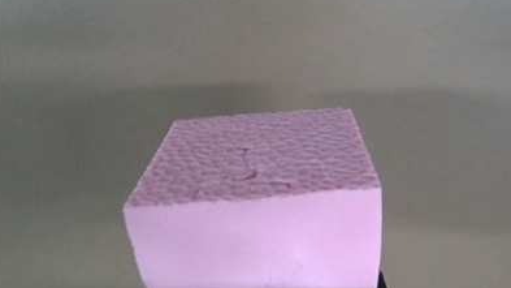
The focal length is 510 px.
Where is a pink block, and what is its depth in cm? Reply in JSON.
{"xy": [252, 213], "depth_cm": 11.7}
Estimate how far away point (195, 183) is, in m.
0.12
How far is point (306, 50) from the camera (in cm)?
24.1
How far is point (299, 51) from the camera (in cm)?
24.1
